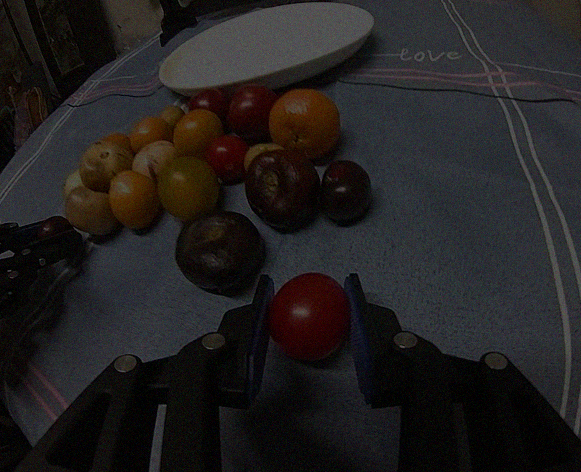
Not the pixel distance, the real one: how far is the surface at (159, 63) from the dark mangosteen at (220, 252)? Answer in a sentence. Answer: Measured in 3D, the distance from the surface at (159, 63) to the dark mangosteen at (220, 252) is 16.0 inches.
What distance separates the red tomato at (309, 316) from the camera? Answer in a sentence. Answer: The range from the camera to the red tomato at (309, 316) is 3.9 inches.
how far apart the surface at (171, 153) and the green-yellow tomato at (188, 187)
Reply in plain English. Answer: Straight-line distance, the surface at (171, 153) to the green-yellow tomato at (188, 187): 2.4 inches.
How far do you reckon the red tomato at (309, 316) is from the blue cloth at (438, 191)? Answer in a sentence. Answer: In the real scene, the red tomato at (309, 316) and the blue cloth at (438, 191) are separated by 4.2 inches, point to point.
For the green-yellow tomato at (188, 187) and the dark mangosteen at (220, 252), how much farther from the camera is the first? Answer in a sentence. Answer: Depth-wise, the green-yellow tomato at (188, 187) exceeds the dark mangosteen at (220, 252) by 0.9 inches.
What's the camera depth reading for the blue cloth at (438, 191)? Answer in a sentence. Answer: Seen from the camera, the blue cloth at (438, 191) lies at a depth of 6.1 inches.
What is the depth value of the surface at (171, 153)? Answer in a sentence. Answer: The distance from the camera to the surface at (171, 153) is 8.1 inches.
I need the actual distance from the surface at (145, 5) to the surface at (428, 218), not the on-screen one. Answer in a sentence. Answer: Taking depth into account, the surface at (145, 5) and the surface at (428, 218) are 66.5 inches apart.
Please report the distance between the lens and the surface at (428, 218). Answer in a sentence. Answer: From the viewpoint of this photo, the surface at (428, 218) is 5.8 inches away.
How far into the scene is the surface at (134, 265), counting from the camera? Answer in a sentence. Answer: The picture puts the surface at (134, 265) at a depth of 6.9 inches.
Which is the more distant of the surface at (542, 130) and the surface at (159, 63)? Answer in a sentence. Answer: As for the surface at (542, 130) and the surface at (159, 63), the farther away is the surface at (159, 63).
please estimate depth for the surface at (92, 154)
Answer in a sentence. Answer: Along the camera's viewing axis, the surface at (92, 154) is 7.4 inches out.
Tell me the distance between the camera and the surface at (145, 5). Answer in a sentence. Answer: The distance between the lens and the surface at (145, 5) is 42.3 inches.
